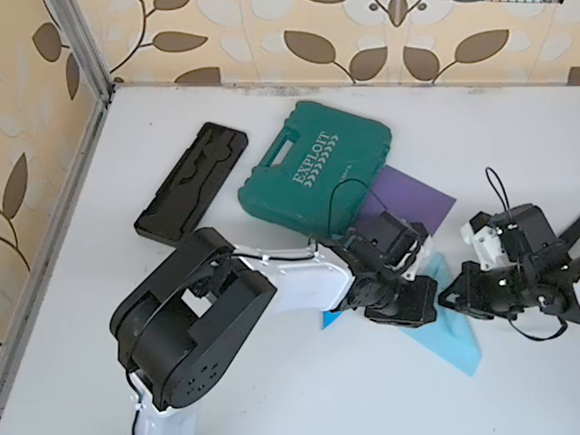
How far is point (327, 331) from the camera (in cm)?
91.2
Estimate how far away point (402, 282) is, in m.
0.827
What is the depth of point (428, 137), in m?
1.133
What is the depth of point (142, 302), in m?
0.523
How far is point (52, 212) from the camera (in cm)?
110.6
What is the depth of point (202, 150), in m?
1.108
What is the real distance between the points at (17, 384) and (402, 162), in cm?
69.3
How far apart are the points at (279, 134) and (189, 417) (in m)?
0.644
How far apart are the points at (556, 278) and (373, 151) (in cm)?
45.3
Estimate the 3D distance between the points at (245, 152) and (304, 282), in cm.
56.5
